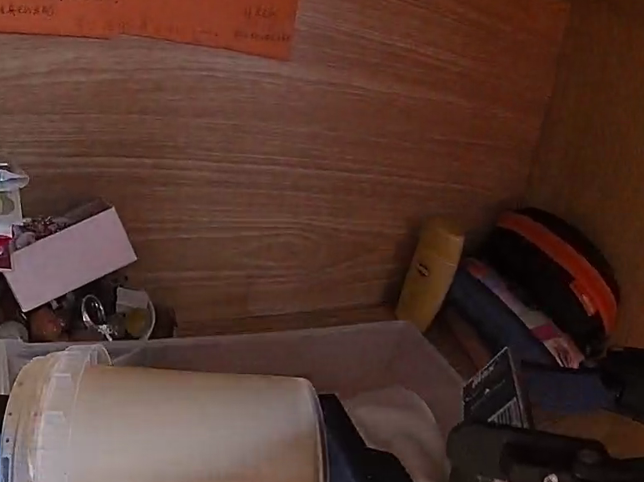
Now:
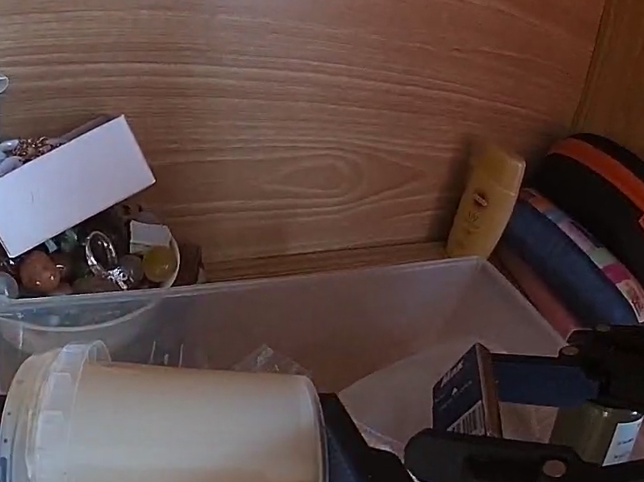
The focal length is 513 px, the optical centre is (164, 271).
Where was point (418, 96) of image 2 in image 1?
[368, 182]
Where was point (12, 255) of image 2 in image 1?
[25, 309]
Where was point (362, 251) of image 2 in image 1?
[318, 315]
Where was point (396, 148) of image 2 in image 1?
[349, 226]
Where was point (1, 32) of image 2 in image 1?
[20, 128]
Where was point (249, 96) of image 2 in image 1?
[219, 186]
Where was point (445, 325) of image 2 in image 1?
[376, 377]
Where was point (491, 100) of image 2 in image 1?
[438, 181]
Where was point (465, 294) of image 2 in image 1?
[396, 352]
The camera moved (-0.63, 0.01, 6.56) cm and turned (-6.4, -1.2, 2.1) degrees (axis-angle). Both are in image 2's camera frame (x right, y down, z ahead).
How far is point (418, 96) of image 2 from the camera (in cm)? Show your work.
Same point in image 1: (368, 182)
Lens distortion: too large to triangulate
Depth ~ 31.3 cm
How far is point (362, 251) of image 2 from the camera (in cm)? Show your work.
Same point in image 1: (318, 315)
Lens distortion: too large to triangulate
Depth ~ 37.2 cm
